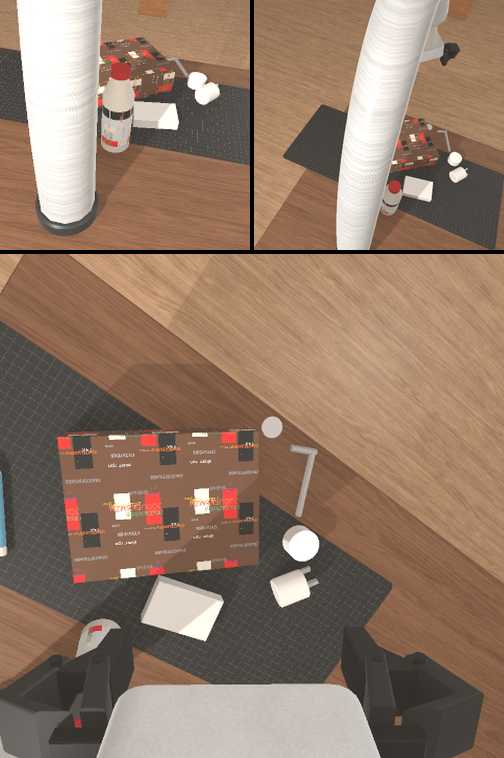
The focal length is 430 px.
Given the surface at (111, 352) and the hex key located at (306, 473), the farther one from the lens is the hex key located at (306, 473).
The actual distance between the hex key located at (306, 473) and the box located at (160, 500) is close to 8 inches.
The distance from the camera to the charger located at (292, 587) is 21 inches.
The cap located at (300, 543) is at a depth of 21 inches.
